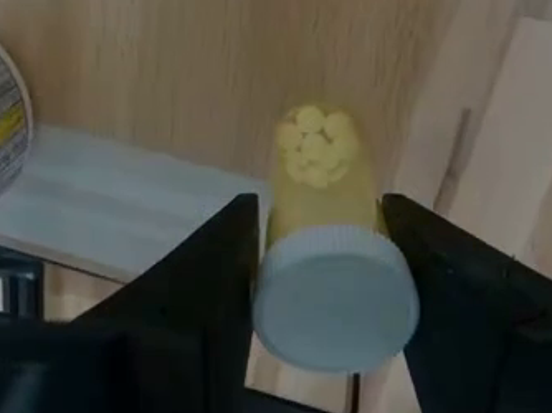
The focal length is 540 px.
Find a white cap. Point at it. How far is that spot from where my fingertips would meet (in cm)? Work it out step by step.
Where the fingertips would meet: at (327, 224), depth ≈ 11.0 cm
White cap: at (334, 306), depth ≈ 8.0 cm
Forward = object depth − fingertip depth = 8.0 − 11.0 = -3.0 cm
Right of the fingertips ≈ -0.2 cm
Down from the fingertips ≈ 0.7 cm
Total distance = √(forward² + right² + down²) = √((-3.0)² + (-0.2)² + 0.7²) = 3.1 cm
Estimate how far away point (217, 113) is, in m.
0.139
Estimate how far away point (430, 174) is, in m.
0.289
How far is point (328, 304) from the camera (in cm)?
8.0
